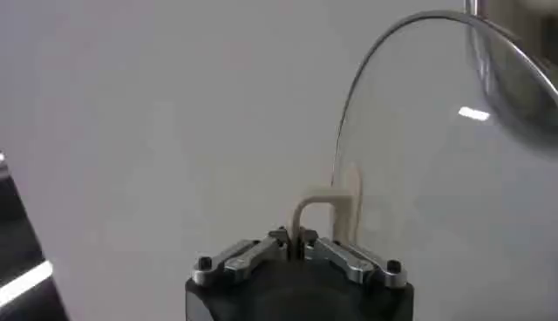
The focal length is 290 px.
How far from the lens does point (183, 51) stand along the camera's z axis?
589 millimetres

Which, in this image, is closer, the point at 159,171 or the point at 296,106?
the point at 296,106

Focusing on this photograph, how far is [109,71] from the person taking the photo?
64.3 cm

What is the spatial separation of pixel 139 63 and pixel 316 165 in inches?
17.27

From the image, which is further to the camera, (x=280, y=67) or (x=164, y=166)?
(x=164, y=166)

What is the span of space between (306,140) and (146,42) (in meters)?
0.394

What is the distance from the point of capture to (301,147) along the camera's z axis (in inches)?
23.44

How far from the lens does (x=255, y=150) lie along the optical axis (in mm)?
619

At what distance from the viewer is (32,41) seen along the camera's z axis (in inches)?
27.58

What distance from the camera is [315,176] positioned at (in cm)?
60.1

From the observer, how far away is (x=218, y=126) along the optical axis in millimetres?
623

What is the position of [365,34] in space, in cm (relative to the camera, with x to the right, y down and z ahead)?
(15.5, -22.0, 49.9)

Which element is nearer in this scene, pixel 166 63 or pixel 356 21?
pixel 356 21

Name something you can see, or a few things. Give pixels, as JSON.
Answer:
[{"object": "cover", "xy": [435, 148]}]

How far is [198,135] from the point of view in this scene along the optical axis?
0.641m

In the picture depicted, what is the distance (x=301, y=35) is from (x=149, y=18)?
316mm

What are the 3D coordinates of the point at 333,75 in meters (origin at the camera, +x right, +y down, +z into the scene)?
(0.105, -0.159, 0.534)

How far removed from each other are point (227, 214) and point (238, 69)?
0.334m
